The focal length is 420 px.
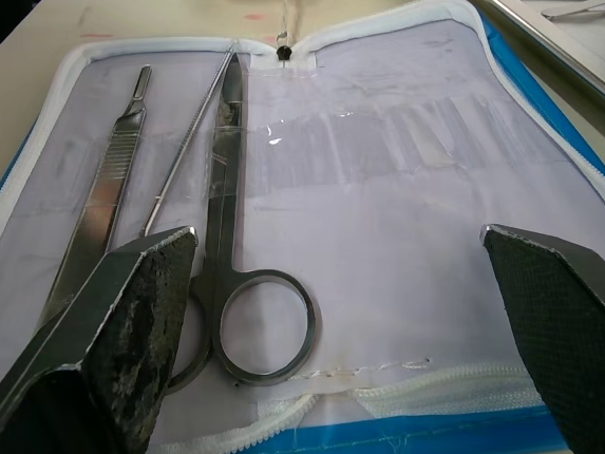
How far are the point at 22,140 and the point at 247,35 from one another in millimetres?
107

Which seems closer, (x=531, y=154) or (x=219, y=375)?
(x=219, y=375)

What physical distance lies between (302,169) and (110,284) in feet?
0.238

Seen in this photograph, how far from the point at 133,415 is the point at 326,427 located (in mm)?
38

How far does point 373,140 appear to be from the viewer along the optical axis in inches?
5.15

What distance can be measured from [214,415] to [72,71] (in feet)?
0.479

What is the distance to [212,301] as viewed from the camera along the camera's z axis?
0.324ft

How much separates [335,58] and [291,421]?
137 millimetres

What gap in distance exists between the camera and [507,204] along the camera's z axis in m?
0.112

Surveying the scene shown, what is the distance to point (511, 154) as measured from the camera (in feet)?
0.400

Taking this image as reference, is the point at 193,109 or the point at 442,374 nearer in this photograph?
the point at 442,374

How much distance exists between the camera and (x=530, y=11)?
17.4cm

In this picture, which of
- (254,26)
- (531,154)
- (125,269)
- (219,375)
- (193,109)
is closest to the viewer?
(125,269)

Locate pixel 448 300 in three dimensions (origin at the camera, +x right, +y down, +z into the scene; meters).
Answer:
(0.034, 0.017, 0.097)

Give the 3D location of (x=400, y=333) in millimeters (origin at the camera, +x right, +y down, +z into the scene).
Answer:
(22, 24, 93)

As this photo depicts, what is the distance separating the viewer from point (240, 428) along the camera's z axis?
81 mm

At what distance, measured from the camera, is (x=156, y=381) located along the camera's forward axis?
2.75 inches

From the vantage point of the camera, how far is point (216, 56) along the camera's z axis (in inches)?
6.70

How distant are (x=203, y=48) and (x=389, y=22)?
0.079 m

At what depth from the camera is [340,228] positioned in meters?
0.111

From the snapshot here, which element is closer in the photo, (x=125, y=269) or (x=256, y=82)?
(x=125, y=269)

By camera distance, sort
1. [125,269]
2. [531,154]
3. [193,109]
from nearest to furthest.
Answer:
[125,269]
[531,154]
[193,109]

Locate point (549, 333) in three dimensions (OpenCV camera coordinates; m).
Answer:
(0.044, 0.019, 0.075)
